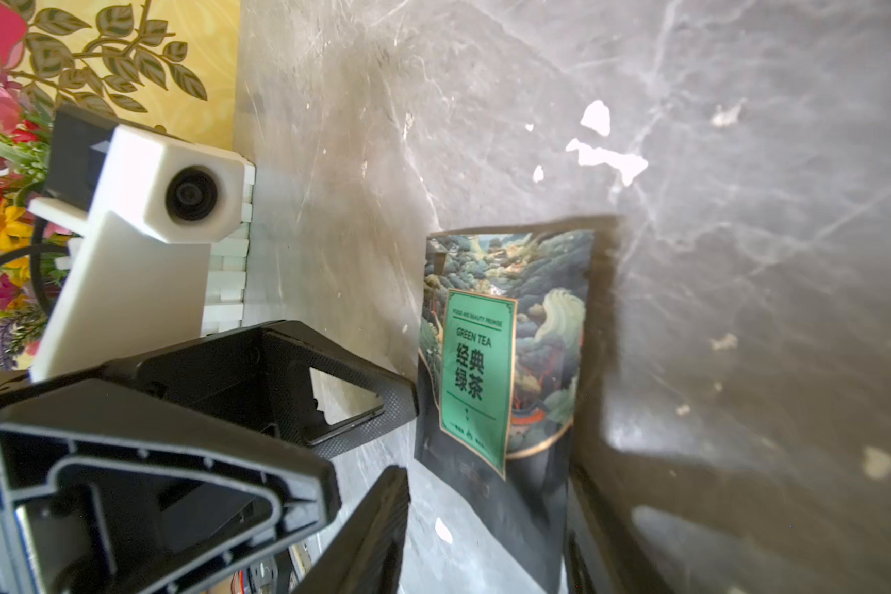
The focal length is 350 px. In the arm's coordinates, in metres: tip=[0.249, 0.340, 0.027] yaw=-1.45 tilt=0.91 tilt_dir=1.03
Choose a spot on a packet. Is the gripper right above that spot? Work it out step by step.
Packet: at (498, 360)
Spot straight below the gripper: (517, 466)
Error right in the image ~ -0.007 m
Error up in the image ~ 0.029 m
Image right, in the arm's axes = (cos(yaw), sin(yaw)) = (cos(-1.45), sin(-1.45)) = (0.121, -0.993)
Image up, in the arm's axes = (-sin(yaw), cos(yaw)) = (0.993, 0.121)
Move = error right * image right + error up * image up = -0.007 * (0.121, -0.993) + 0.029 * (0.993, 0.121) = (0.028, 0.010) m
Target = tip + move = (0.249, 0.340) + (0.028, 0.010) = (0.277, 0.350) m
Length of the move = sqrt(0.028**2 + 0.010**2) = 0.030 m
Lined up (within 0.02 m)? 0.030 >= 0.02, so no
